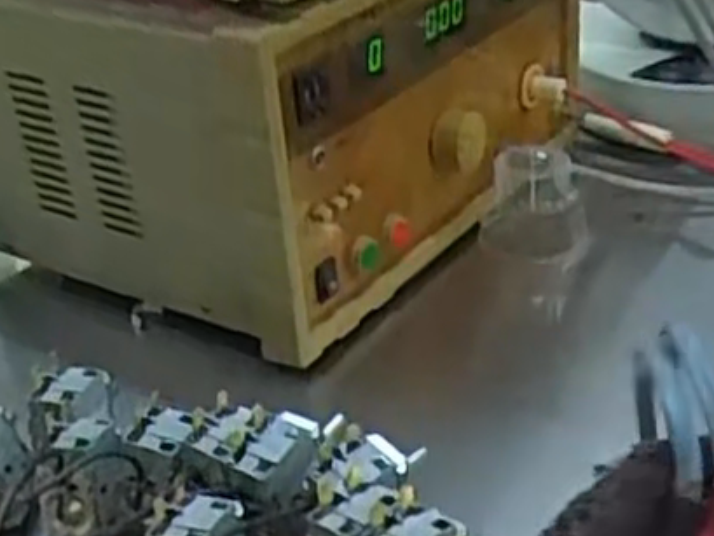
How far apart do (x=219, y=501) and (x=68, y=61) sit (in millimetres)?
249

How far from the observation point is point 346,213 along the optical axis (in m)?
0.57

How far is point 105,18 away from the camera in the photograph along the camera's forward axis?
54.0 cm

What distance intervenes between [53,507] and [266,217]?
157mm

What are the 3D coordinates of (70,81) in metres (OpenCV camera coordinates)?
(-0.140, -0.091, 0.570)

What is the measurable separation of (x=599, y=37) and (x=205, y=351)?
0.38m

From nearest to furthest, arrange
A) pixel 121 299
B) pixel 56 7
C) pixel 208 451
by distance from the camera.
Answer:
pixel 208 451
pixel 56 7
pixel 121 299

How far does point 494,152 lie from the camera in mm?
684

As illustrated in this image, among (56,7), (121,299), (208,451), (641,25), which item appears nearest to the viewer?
(208,451)

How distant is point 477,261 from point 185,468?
251 mm

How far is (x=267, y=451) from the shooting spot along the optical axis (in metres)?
0.44

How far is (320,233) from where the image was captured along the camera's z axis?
1.830 ft

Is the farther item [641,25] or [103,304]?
[641,25]

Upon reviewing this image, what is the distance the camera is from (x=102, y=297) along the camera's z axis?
63.7 cm

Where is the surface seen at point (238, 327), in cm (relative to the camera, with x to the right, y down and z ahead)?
(-6.0, 3.0, 58.0)

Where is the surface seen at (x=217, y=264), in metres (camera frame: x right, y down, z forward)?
(-0.069, -0.002, 0.569)

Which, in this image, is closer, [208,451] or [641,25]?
[208,451]

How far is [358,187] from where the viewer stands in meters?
0.57

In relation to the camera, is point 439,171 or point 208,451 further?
point 439,171

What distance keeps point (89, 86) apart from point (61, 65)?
0.02m

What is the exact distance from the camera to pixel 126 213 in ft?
1.96

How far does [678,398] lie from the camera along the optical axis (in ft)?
0.89

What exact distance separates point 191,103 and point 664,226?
316 millimetres
